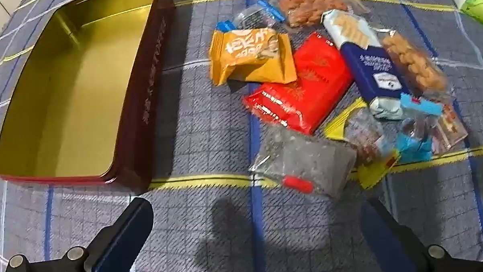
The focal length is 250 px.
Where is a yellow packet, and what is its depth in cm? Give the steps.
Location: (247, 55)
Edges: (209, 57), (292, 54)
Size in the image = sqrt((292 - 209)^2 + (57 - 54)^2) = 83 px
Physical size: about 6.9 cm
Depth = focal length * physical size / size in the image = 250 * 6.9 / 83 = 20.8 cm
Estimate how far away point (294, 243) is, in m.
0.155
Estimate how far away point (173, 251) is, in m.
0.153
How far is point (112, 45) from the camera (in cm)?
24.8
